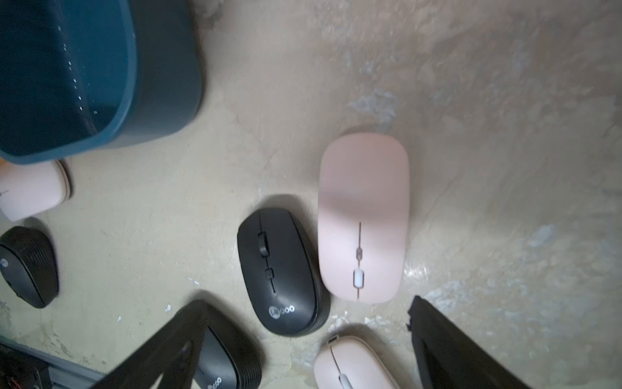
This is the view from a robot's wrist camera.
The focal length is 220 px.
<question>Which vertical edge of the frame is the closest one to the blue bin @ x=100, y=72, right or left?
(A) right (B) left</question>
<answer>B</answer>
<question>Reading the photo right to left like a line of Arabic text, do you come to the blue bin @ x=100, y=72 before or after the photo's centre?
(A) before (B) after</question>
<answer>B</answer>
